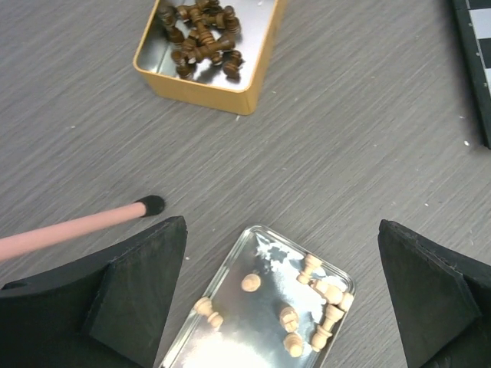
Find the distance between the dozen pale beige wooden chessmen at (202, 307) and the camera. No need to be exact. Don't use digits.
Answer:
twenty-nine centimetres
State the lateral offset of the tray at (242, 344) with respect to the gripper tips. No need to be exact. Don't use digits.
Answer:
left by four centimetres
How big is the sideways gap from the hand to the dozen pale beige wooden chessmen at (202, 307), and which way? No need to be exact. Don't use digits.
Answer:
left by seven centimetres
